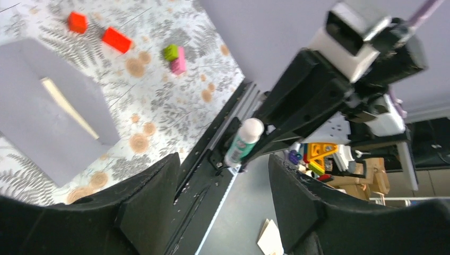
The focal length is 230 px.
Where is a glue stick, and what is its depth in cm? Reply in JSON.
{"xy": [250, 130], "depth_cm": 19.7}
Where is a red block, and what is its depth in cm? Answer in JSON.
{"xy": [121, 42], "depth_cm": 47.1}
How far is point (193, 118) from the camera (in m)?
0.614
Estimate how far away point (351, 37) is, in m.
0.197
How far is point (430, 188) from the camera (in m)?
3.674
